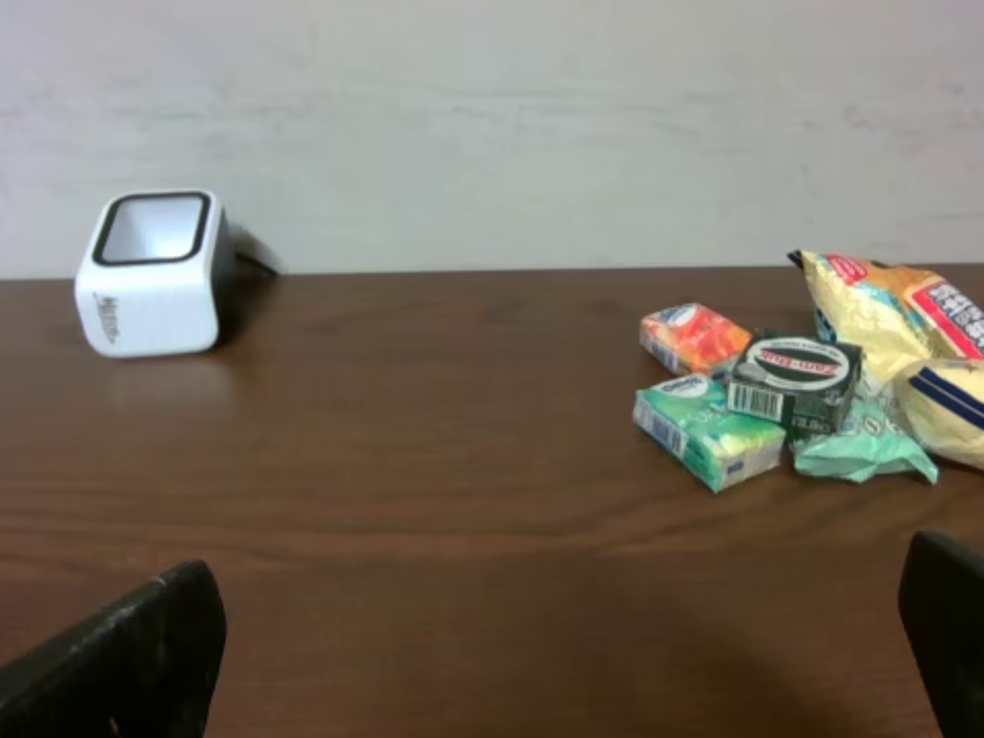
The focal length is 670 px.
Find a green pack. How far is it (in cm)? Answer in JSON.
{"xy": [726, 443], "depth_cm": 35.7}
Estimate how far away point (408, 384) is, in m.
0.451
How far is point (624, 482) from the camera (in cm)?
36.9
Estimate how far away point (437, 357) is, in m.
0.481
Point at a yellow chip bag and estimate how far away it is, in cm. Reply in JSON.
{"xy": [982, 411], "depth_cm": 34.2}
